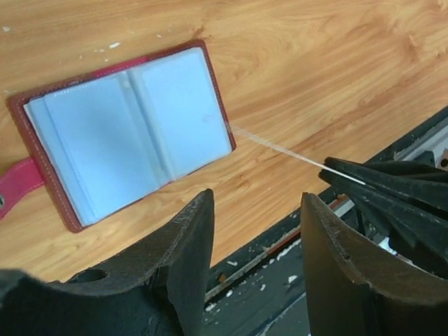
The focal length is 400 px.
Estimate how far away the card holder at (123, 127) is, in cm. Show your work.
Physical size ≈ 15.0 cm
Edges: (36, 166), (223, 106)
Size in the image = sqrt((223 - 36)^2 + (166 - 106)^2) = 196 px
Distance from the camera = focal length * physical size / size in the image = 400 * 15.0 / 196 = 30.6 cm
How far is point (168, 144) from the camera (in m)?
0.322
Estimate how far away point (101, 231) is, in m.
0.301
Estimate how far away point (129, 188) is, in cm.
30.3
